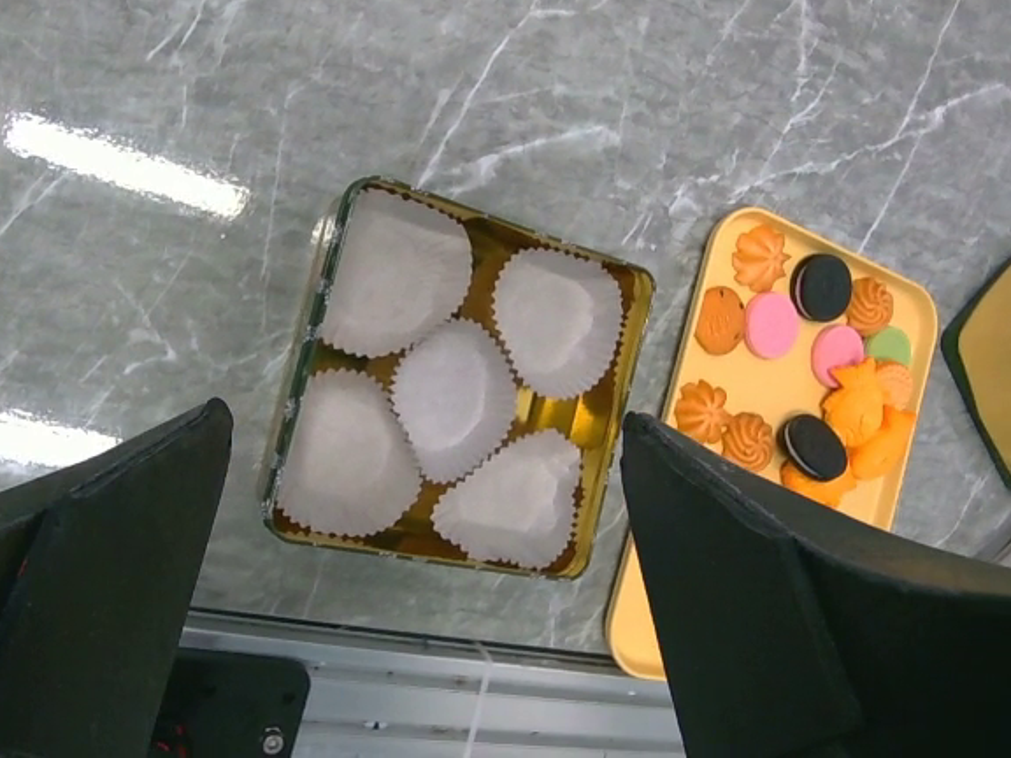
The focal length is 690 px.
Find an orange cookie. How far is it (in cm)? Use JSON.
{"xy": [720, 328], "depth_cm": 43.8}
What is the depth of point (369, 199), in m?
0.34
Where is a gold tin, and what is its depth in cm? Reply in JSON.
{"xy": [587, 416], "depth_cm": 38.1}
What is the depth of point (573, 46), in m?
0.40
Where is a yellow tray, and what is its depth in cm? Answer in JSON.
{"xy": [630, 627], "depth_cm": 43.1}
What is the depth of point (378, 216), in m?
0.35
